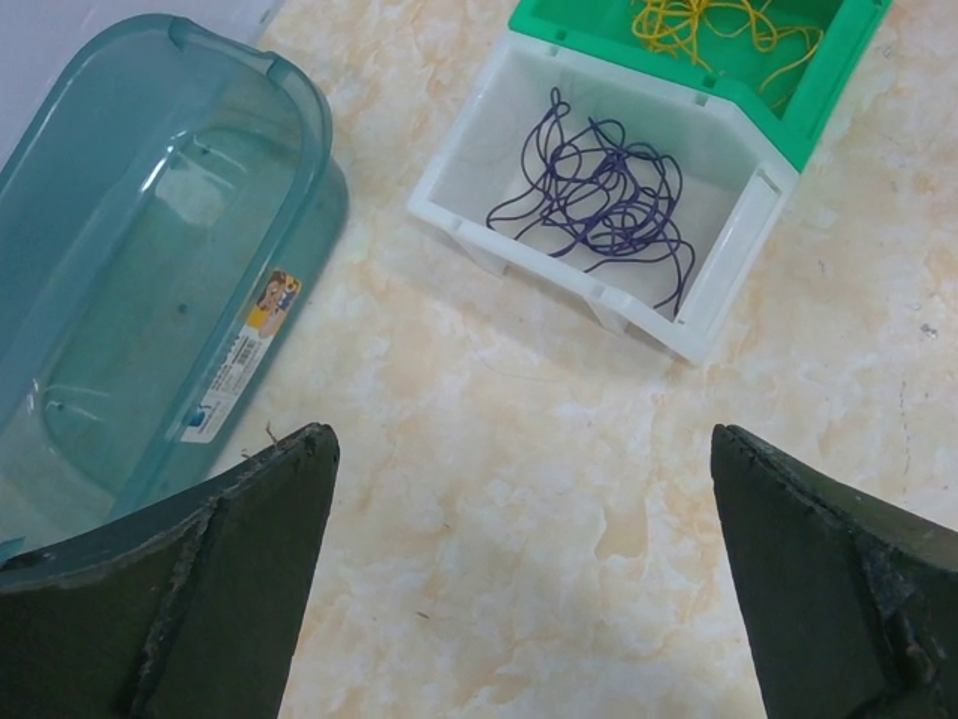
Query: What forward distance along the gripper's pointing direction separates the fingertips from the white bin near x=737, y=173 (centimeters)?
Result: In the gripper's forward direction, the gap from the tips to the white bin near x=737, y=173 measures 23.3 cm.
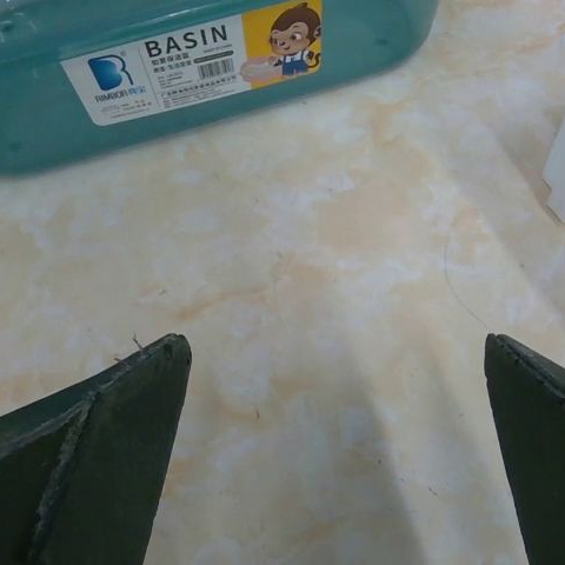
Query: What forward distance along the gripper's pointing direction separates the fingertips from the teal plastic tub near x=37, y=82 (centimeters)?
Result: In the gripper's forward direction, the gap from the tips to the teal plastic tub near x=37, y=82 measures 13.3 cm.
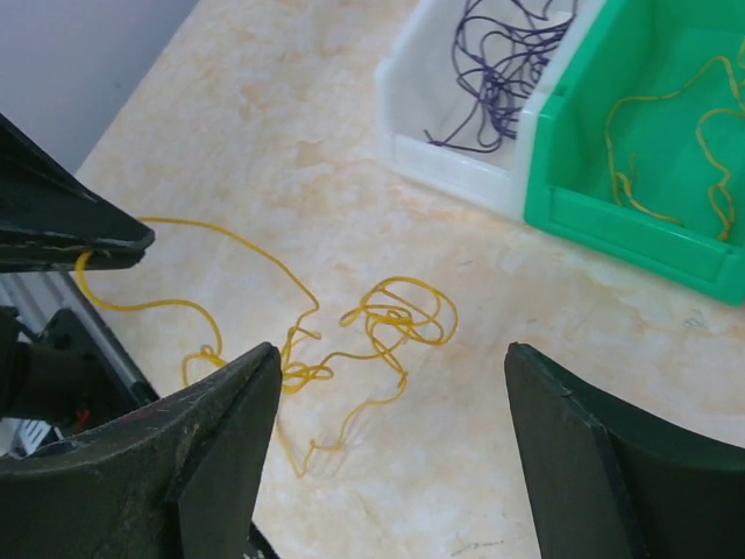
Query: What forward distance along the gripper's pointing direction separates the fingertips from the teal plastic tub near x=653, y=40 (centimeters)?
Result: In the gripper's forward direction, the gap from the tips to the teal plastic tub near x=653, y=40 measures 22.9 cm.
